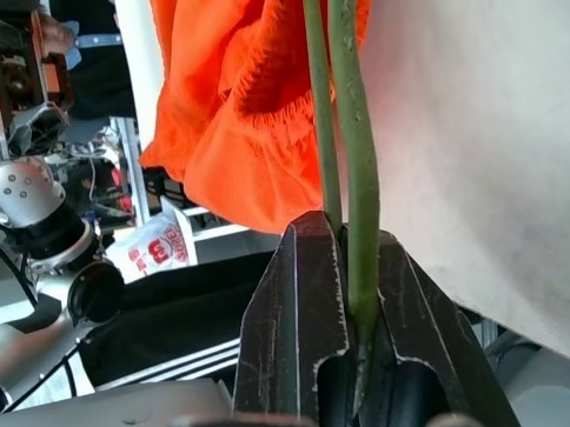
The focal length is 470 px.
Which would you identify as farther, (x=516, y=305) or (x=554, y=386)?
(x=554, y=386)

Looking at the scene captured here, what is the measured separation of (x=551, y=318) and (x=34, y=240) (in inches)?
15.08

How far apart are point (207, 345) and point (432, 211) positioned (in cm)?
77.1

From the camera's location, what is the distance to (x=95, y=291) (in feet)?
1.365

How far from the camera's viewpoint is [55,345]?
0.411 metres

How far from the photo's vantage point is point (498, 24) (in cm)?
10.4

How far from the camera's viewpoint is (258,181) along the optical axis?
0.197 m

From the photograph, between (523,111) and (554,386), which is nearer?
(523,111)

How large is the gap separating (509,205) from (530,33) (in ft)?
0.132

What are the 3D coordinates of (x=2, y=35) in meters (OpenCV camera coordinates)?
(-0.177, -0.112, 0.292)

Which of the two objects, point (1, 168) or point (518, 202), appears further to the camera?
point (1, 168)

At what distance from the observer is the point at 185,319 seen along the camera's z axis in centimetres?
86.4

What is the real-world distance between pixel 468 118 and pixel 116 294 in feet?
1.267

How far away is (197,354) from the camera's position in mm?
850

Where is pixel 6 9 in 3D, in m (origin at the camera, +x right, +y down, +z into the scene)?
(-0.174, -0.127, 0.290)

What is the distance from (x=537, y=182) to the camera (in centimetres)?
10.4

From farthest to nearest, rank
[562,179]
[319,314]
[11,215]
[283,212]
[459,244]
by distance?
[11,215], [283,212], [459,244], [562,179], [319,314]

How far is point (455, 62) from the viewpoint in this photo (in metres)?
0.117

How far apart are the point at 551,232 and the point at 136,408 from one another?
29.0 cm

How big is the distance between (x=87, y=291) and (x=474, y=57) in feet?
1.261

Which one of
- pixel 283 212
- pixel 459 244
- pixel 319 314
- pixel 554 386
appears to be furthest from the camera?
pixel 554 386

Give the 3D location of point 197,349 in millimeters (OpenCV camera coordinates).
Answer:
(-157, 246, 848)

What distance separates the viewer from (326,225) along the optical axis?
8.5cm
